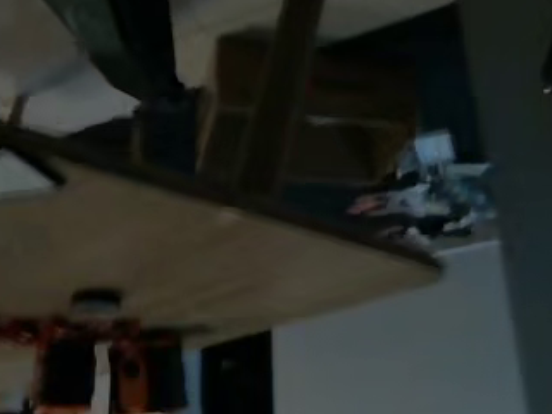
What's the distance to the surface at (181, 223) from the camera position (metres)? Around 0.452 m.
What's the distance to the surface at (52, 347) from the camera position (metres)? Around 0.768 m.
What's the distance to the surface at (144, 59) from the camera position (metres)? Around 0.090 m.
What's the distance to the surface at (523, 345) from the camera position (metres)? Around 0.683 m.
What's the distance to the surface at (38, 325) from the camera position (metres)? Around 0.724 m.
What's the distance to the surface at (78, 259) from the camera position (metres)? Around 0.515 m.
